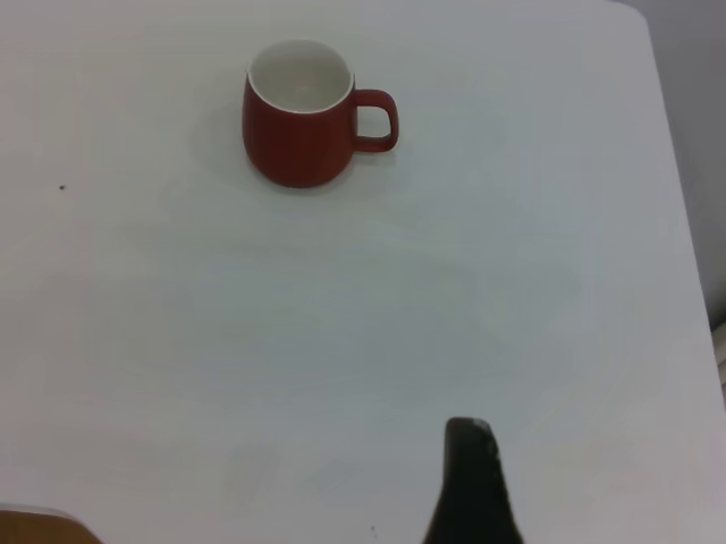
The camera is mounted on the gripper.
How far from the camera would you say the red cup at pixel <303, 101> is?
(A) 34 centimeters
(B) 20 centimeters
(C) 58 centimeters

(C)

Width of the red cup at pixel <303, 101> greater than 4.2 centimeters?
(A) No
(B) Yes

(B)

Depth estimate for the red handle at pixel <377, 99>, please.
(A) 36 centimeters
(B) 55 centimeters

(B)

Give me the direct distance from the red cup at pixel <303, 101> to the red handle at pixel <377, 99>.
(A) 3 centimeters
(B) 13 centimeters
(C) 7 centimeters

(C)

